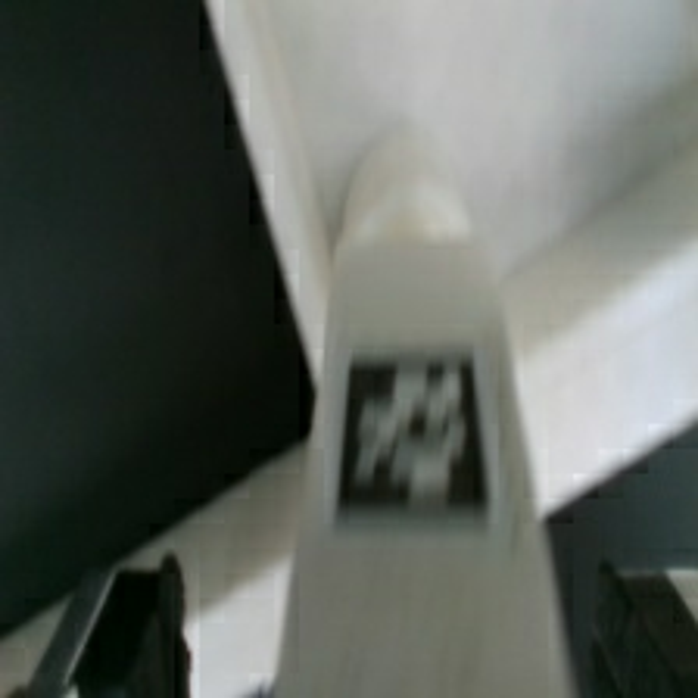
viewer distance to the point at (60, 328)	14.4 centimeters.
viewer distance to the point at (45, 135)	13.0 centimeters.
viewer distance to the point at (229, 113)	13.0 centimeters.
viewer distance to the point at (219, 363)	14.8 centimeters.
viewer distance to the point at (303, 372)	15.0 centimeters.
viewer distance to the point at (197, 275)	14.1 centimeters.
